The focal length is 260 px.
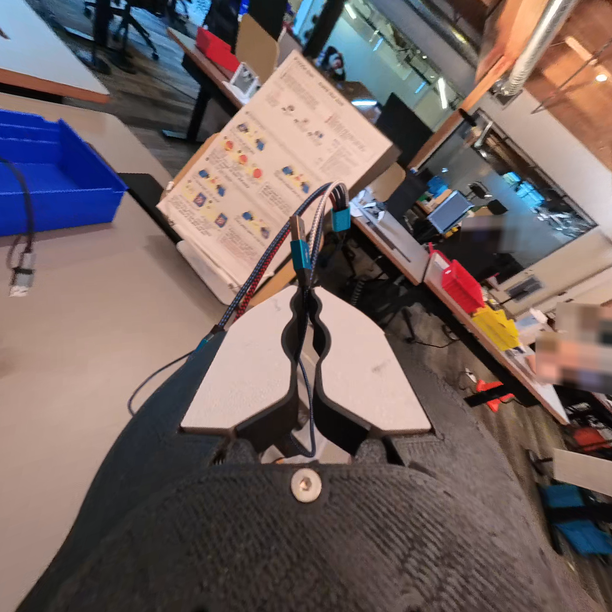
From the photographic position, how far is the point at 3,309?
39.6 centimetres

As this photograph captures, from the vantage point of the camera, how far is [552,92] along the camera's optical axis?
4725 millimetres

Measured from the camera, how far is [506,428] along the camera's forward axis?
2.822 meters

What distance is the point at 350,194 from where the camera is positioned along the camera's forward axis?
533 mm

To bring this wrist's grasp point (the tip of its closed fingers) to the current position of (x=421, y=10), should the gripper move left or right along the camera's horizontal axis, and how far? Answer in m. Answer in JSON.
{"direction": "right", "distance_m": 2.197}

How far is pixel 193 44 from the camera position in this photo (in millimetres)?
1869

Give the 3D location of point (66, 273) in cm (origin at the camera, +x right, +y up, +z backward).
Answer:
(-44.6, 6.0, -47.8)

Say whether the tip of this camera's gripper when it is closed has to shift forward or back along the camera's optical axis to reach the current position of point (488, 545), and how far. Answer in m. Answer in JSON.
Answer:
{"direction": "back", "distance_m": 0.102}

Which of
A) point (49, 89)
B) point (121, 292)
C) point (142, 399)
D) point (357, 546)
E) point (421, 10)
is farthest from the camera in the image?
point (421, 10)

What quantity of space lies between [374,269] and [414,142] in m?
1.894

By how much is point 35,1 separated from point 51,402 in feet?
13.071

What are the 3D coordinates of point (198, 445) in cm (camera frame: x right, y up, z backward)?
(-2.5, -3.3, -6.0)

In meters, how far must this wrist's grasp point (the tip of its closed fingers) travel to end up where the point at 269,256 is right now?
0.044

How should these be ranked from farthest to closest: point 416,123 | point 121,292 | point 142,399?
point 416,123, point 121,292, point 142,399

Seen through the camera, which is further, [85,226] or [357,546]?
[85,226]

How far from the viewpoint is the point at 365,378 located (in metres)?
0.077

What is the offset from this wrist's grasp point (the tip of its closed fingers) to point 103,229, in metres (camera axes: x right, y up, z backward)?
(-0.454, 0.162, -0.429)

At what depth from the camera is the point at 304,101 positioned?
1.762 feet

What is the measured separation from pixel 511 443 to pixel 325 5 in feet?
12.012

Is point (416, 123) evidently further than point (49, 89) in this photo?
Yes

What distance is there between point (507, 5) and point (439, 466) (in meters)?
5.287

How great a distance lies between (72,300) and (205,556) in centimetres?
58.0

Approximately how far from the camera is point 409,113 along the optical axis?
1.268 meters

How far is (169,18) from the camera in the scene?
410.6cm

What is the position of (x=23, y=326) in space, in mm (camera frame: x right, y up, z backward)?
(-439, -32, -398)

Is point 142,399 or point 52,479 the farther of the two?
point 142,399

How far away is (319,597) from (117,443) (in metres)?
0.053
